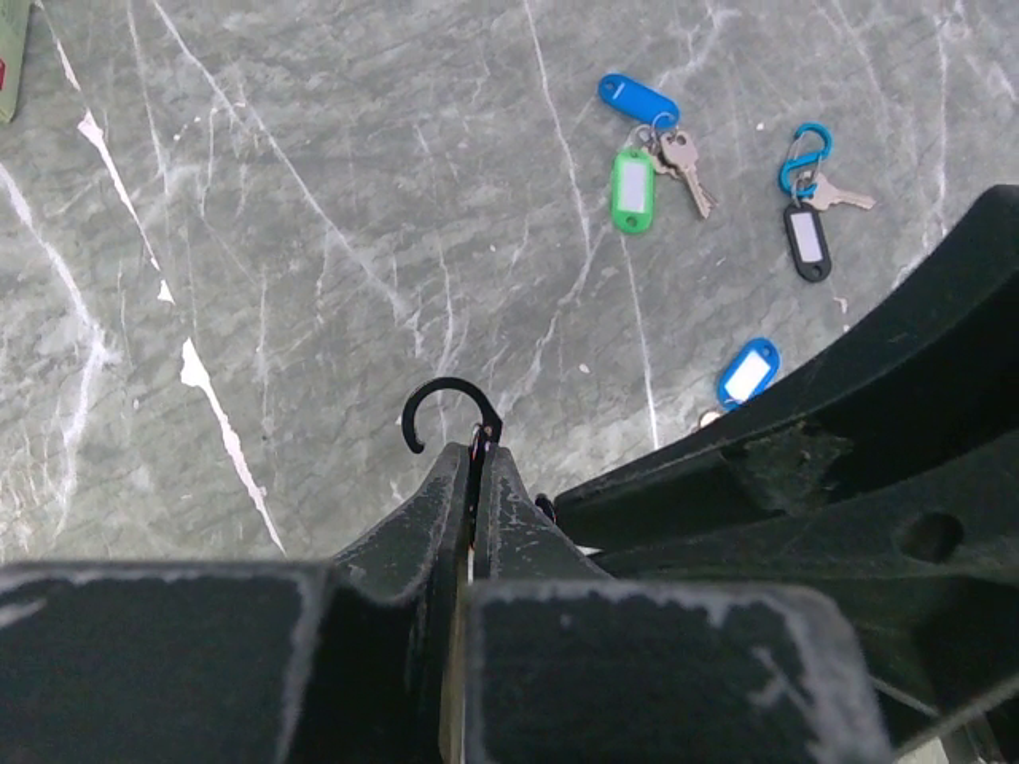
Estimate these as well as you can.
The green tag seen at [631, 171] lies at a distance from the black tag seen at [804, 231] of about 4.3 in.
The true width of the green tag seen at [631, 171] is 0.9 in.
